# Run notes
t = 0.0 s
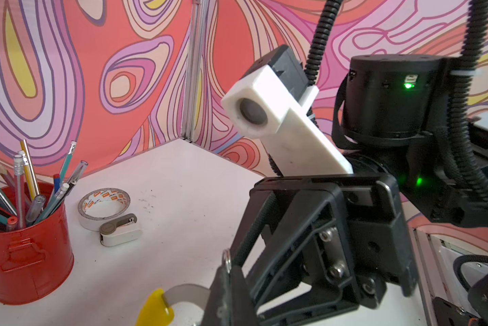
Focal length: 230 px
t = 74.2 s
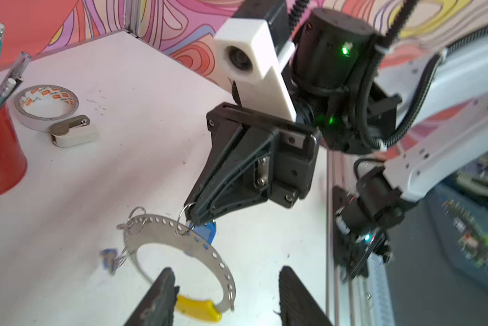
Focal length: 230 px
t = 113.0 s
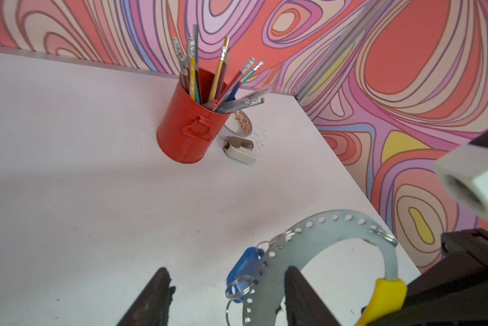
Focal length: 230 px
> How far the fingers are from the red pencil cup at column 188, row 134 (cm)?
25.7
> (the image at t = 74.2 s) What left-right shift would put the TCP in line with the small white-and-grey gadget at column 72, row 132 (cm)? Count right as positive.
-25.2
